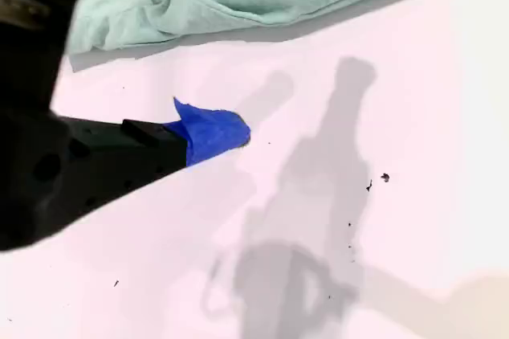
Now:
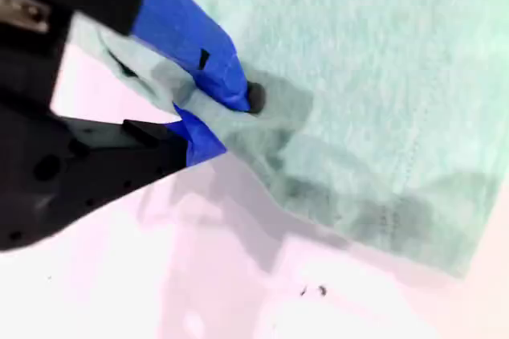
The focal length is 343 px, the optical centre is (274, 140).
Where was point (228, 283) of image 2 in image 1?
[295, 219]
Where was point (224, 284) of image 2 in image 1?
[292, 221]
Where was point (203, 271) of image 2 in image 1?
[272, 218]
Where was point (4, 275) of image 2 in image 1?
[73, 296]
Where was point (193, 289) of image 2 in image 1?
[266, 235]
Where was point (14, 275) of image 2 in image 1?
[85, 291]
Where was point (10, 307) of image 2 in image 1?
[82, 323]
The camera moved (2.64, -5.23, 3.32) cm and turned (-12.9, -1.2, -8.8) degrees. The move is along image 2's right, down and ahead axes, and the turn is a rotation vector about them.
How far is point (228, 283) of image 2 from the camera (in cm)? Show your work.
In image 1: (295, 219)
Lens distortion: too large to triangulate
Depth ≈ 12.7 cm
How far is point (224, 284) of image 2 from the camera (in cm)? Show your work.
In image 1: (292, 221)
Lens distortion: too large to triangulate
Depth ≈ 12.8 cm
